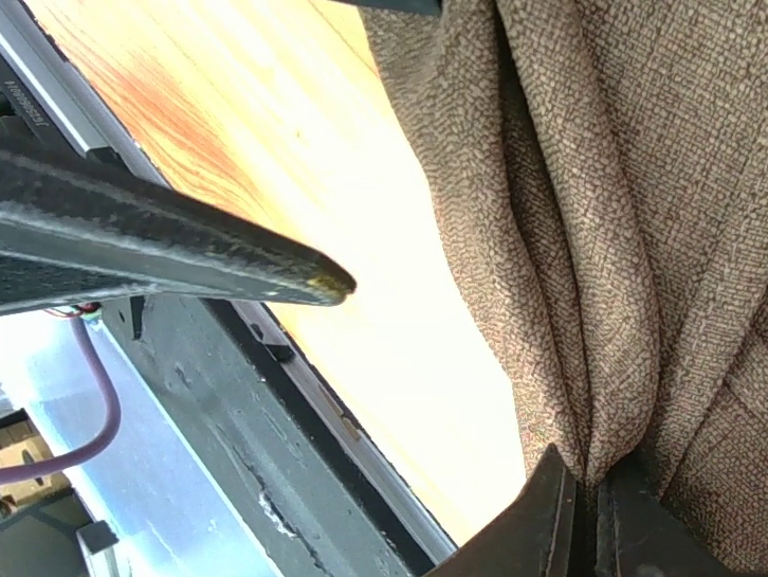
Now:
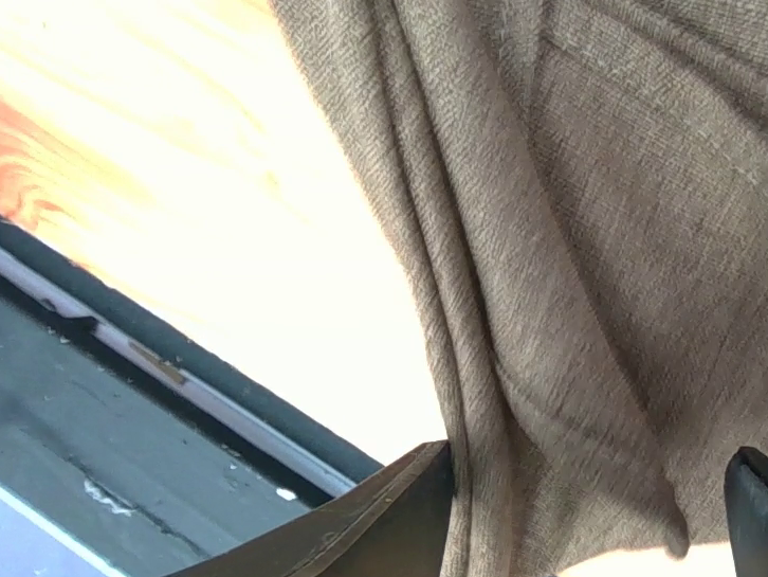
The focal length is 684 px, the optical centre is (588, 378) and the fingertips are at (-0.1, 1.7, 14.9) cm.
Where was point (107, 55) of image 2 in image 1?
[340, 180]
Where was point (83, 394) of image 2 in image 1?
[268, 423]
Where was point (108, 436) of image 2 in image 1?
[284, 466]
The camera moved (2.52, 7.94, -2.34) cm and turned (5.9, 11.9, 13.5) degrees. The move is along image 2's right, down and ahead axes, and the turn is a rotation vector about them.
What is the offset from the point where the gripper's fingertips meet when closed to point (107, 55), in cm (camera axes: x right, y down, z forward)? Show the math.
Same point in image 1: (340, 180)
Lens distortion: small
With the camera's turn undone = (340, 180) rotated by (-5.9, -11.9, -13.5) degrees = (136, 322)
Shift in y = 322 − 55 = 267 px
Pixels from centre = 322 − 378 = -56 px
Depth = (focal length × move down − pixels from centre × move ahead) ÷ shift = (684 × 7.94 − (-56) × (-2.34)) ÷ 267 = (5430.96 − 131.04) ÷ 267 = 5299.92 ÷ 267 = 19.8 cm
Right of the camera ≈ -14.1 cm
Down from the camera ≈ -9.5 cm
From the fingertips = (right, down, depth) − fingertips = (-14.1, -9.5, 19.8) − (-0.1, 1.7, 14.9) = (-14.0, -11.2, 4.9) cm
Is that point where the fingertips would close? no
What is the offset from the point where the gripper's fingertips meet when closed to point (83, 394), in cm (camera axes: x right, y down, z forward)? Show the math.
Same point in image 1: (268, 423)
Lens distortion: small
With the camera's turn undone = (268, 423) rotated by (-5.9, -11.9, -13.5) degrees = (98, 609)
Shift in y = 609 − 394 = 215 px
Pixels from centre = 609 − 378 = 231 px
Depth = (focal length × move down − pixels from centre × move ahead) ÷ shift = (684 × 7.94 − 231 × (-2.34)) ÷ 215 = (5430.96 − (-540.54)) ÷ 215 = 5971.5 ÷ 215 = 27.8 cm
Right of the camera ≈ -20.8 cm
Down from the camera ≈ 0.6 cm
From the fingertips = (right, down, depth) − fingertips = (-20.8, 0.6, 27.8) − (-0.1, 1.7, 14.9) = (-20.7, -1.1, 12.9) cm
Is that point where the fingertips would close? no
